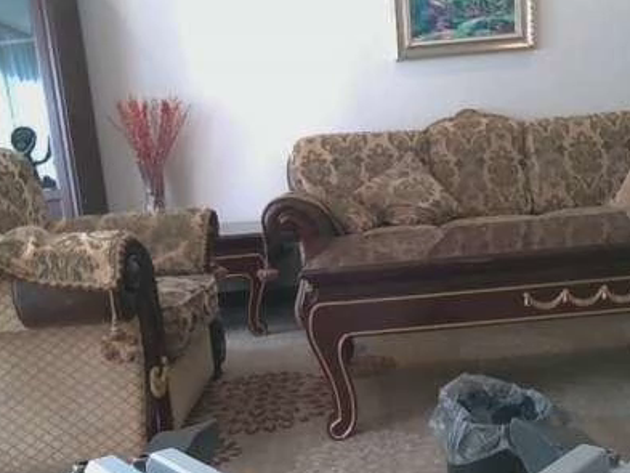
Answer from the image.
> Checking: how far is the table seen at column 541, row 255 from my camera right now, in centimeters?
Roughly 171.2 centimeters.
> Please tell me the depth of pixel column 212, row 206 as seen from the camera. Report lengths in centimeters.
Roughly 382.1 centimeters.
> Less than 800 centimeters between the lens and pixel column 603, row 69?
Yes.
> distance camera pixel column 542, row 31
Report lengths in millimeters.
Roughly 3710 millimeters.
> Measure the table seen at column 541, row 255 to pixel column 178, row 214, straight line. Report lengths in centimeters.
Roughly 135.7 centimeters.
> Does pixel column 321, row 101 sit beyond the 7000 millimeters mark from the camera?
No.
